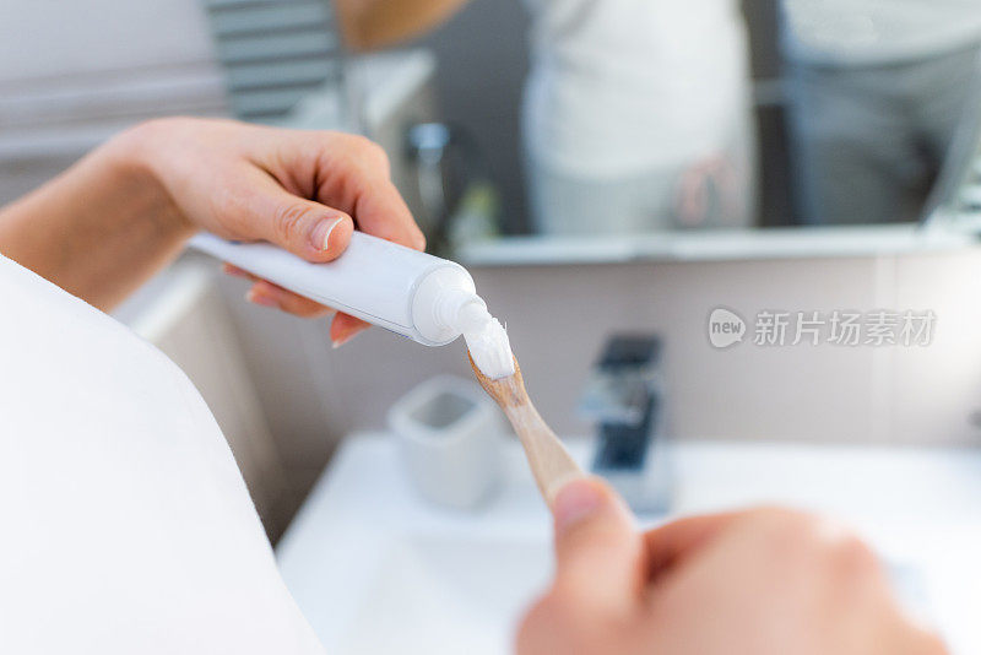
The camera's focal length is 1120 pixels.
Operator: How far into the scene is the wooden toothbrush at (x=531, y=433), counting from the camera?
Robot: It's 0.453 metres away.
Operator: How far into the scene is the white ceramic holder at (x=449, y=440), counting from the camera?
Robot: It's 0.870 metres away.
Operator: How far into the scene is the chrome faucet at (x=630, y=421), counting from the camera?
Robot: It's 0.842 metres away.
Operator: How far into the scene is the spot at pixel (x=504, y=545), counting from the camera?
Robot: It's 0.870 metres away.
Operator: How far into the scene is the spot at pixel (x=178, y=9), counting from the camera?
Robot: It's 0.843 metres away.
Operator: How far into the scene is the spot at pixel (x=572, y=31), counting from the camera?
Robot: It's 0.724 metres away.
